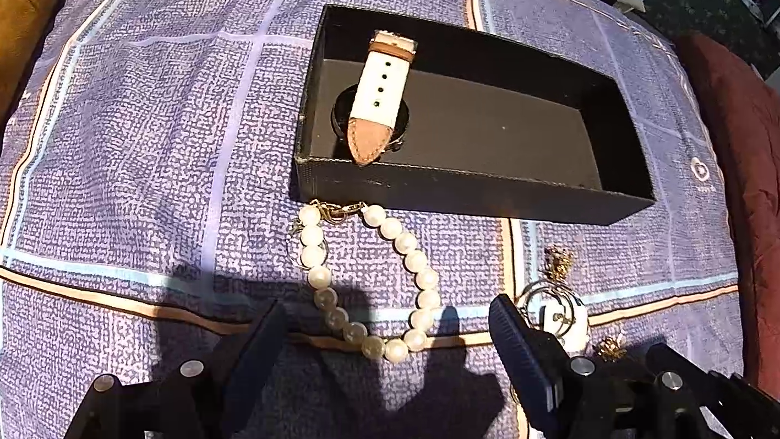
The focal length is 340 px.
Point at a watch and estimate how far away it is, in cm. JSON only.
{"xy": [369, 128], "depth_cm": 11.8}
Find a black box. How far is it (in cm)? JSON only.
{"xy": [516, 131], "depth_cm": 19.8}
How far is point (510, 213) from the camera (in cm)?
17.0
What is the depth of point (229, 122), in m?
0.156
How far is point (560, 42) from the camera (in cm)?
24.9
